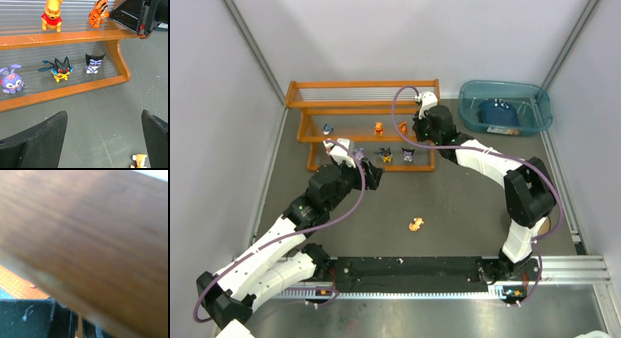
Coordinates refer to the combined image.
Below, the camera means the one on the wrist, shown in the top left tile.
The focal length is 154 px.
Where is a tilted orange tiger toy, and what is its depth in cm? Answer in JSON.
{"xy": [98, 13], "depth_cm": 26.3}
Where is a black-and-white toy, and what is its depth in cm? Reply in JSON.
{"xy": [94, 63], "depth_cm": 36.5}
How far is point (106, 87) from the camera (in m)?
0.429
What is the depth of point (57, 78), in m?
0.359
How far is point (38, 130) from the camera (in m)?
0.095
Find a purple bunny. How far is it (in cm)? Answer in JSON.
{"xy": [10, 80], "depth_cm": 28.5}
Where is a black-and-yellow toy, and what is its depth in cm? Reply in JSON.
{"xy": [60, 69], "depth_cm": 32.1}
